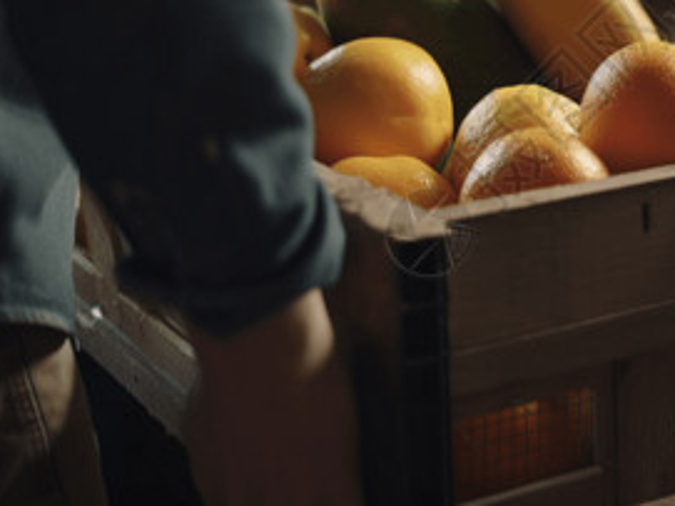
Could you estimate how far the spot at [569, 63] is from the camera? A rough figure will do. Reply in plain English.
The spot at [569, 63] sits about 49 in away.

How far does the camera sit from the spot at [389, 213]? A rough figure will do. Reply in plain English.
About 37 in from the camera.

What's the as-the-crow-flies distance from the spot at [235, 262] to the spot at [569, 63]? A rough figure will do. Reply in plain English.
Roughly 17 in.

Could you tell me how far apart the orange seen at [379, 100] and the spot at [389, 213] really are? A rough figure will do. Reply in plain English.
Estimated: 6 in.

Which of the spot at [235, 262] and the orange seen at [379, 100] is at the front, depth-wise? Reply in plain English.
The spot at [235, 262].

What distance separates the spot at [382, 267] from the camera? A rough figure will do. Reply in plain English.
Maybe 37 in.

